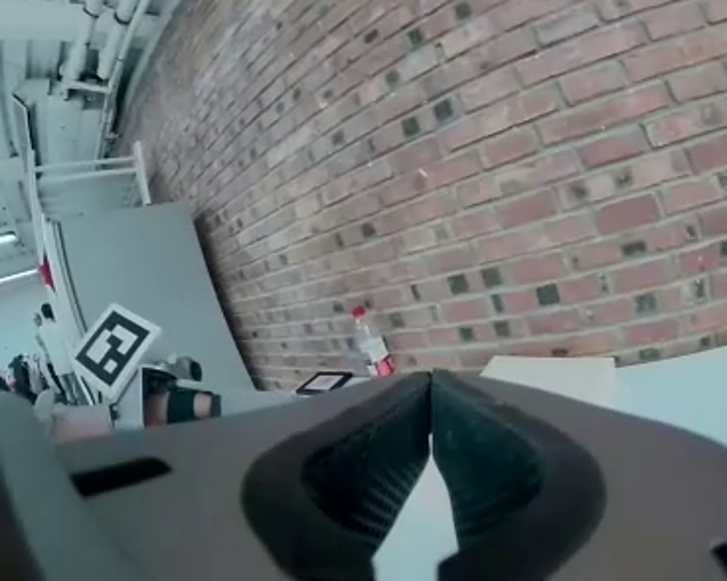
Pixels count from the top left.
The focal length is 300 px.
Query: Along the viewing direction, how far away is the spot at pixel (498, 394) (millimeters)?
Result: 91 millimeters
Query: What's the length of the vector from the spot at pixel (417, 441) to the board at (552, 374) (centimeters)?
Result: 57.6 centimeters
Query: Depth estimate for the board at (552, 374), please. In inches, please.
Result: 21.2 inches
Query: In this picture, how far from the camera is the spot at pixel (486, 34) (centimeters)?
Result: 38.8 centimeters
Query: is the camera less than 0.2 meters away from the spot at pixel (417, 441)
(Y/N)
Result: Y
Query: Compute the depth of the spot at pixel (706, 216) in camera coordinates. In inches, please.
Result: 11.1 inches
